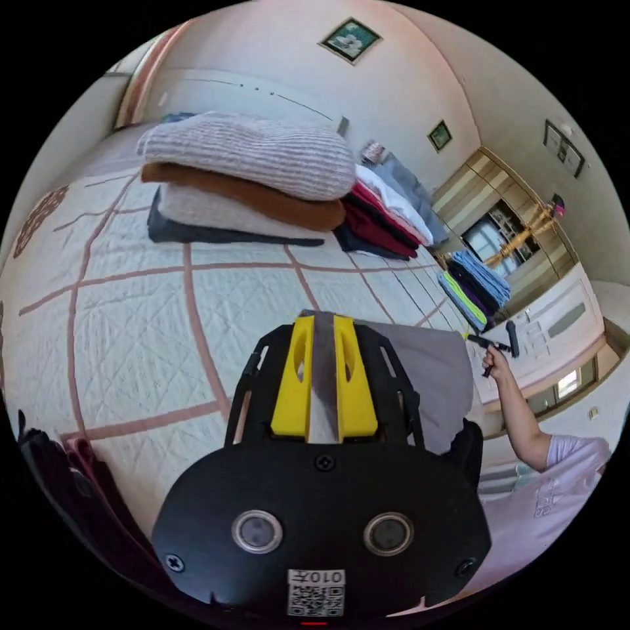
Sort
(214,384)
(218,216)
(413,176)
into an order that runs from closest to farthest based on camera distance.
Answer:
1. (214,384)
2. (218,216)
3. (413,176)

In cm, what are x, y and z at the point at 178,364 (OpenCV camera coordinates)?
(-15.5, 4.8, 16.9)

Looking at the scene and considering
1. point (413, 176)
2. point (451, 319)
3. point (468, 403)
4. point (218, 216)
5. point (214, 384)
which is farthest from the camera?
point (413, 176)

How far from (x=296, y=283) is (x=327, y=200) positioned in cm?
16.6

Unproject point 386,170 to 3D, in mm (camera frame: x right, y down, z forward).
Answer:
(828, -1800, 1662)

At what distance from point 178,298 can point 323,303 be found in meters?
0.23

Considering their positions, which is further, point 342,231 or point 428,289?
point 428,289

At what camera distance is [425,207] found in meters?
2.53

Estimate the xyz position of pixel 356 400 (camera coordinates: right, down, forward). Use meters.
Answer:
(0.016, 0.033, 0.071)

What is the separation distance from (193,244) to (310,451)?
1.084ft

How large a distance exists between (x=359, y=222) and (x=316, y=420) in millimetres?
465

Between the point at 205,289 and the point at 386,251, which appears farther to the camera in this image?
the point at 386,251

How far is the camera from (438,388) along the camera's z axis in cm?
35.5

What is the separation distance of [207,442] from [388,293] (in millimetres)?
481

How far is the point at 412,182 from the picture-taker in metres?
2.06

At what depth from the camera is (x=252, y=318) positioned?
24.3cm

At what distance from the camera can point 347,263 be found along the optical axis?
1.430 ft

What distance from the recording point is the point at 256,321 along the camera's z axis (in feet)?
0.80

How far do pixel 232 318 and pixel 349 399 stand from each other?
203 millimetres

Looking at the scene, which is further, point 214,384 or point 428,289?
point 428,289

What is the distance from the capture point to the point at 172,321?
0.610ft

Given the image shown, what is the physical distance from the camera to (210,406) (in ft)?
0.54

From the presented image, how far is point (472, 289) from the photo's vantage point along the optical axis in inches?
28.26
